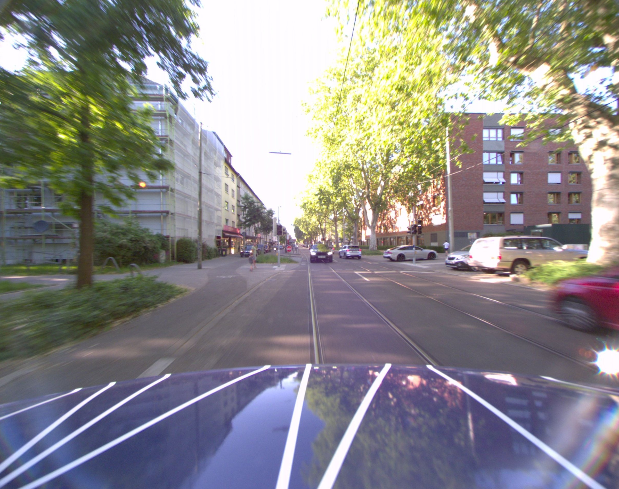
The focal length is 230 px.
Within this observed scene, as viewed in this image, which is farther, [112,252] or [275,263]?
[275,263]

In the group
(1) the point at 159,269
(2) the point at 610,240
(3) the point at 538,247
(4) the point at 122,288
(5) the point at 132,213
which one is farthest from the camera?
(5) the point at 132,213

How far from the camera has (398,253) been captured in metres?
21.1

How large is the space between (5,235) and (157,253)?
13960 millimetres

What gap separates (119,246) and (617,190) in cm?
2181

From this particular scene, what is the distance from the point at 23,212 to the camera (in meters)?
17.1

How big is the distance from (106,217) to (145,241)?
998cm

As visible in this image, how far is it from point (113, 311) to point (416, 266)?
1723 centimetres

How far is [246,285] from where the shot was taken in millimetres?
10078

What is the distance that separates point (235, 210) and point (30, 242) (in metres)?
26.1

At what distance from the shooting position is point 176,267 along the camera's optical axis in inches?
690

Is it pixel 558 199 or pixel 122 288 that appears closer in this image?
pixel 122 288

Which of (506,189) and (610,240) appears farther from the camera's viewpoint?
(506,189)

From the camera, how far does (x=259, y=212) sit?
128 feet

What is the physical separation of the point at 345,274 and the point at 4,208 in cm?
2741

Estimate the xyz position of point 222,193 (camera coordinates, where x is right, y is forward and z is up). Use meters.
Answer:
(-13.11, 35.53, 7.63)

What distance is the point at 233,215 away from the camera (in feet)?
135

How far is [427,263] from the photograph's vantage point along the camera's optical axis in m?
18.5

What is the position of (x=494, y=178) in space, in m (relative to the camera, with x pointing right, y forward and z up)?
(27.10, 34.68, 9.60)

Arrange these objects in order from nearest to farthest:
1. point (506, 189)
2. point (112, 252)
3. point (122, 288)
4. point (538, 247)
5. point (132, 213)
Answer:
point (122, 288) → point (538, 247) → point (112, 252) → point (132, 213) → point (506, 189)

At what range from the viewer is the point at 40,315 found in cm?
467

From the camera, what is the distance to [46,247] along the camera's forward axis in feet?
58.7

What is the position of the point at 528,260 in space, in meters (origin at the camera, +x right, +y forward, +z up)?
(9.71, 10.45, -0.74)
